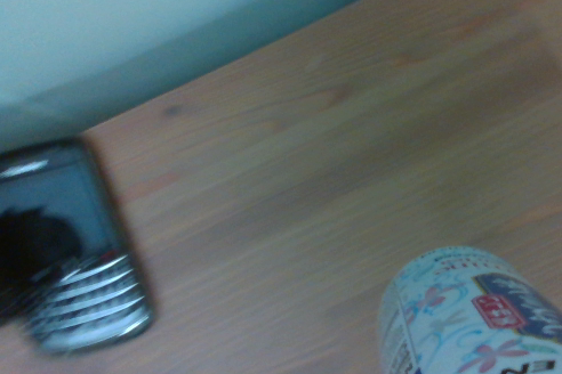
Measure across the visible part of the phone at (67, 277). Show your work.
Actual size ≈ 10.8 cm
Endpoints: (32, 148), (87, 351)
Size in pixels = √((87 − 32)² + (351 − 148)²) = 210 px
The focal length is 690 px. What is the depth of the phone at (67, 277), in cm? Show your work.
Distance = focal length × actual size / size in pixels = 690 × 10.8 / 210 = 35.5 cm
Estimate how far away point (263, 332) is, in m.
0.354
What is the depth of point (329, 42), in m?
0.361
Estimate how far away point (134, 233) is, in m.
0.354
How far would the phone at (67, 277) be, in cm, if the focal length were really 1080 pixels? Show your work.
Distance = focal length × actual size / size in pixels = 1080 × 10.8 / 210 = 55.5 cm
